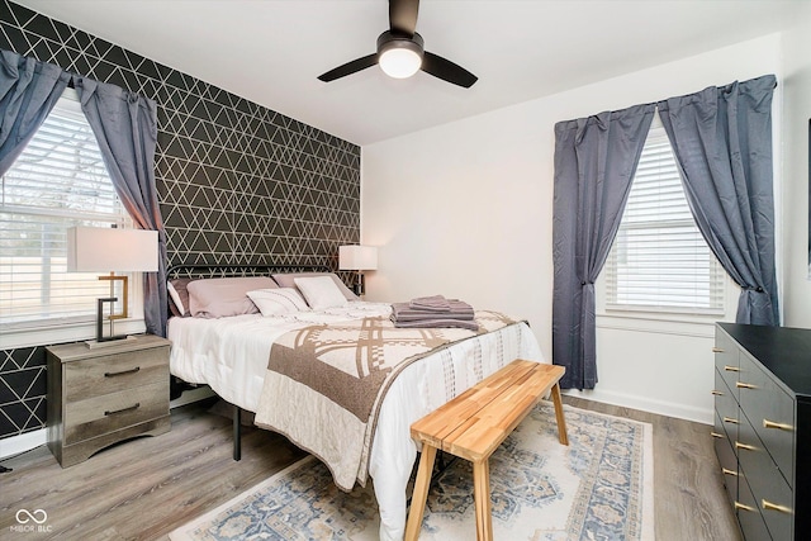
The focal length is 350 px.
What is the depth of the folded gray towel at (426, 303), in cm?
234.3
